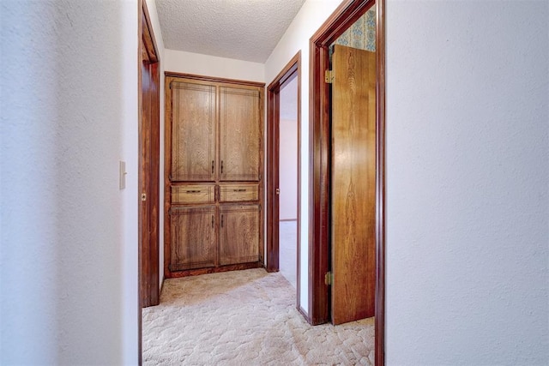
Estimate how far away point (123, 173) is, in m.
1.082
